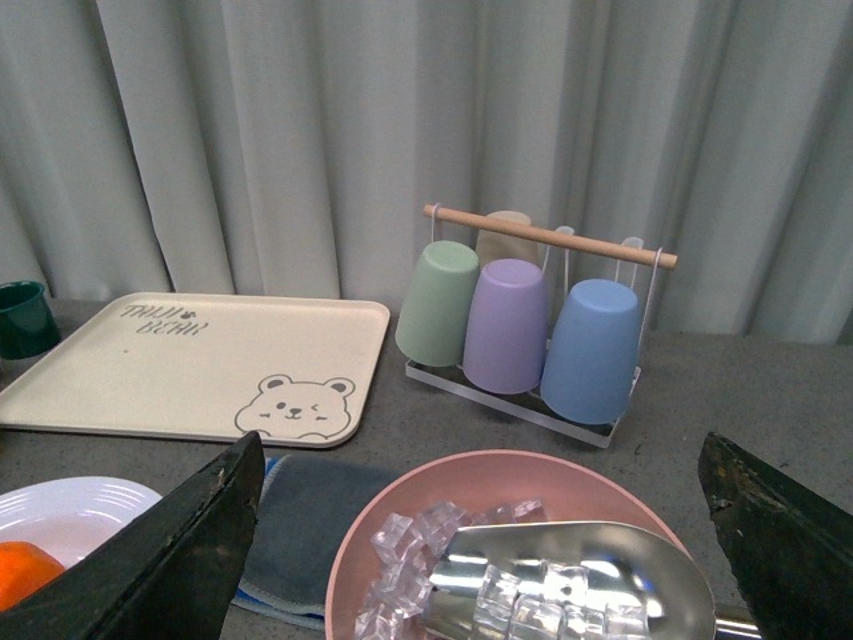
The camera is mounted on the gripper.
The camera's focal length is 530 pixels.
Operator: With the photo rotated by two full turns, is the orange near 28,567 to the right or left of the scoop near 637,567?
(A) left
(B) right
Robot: A
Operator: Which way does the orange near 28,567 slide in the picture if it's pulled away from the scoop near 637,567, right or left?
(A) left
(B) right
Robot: A
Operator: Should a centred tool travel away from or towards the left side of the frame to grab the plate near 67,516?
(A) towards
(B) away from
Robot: A
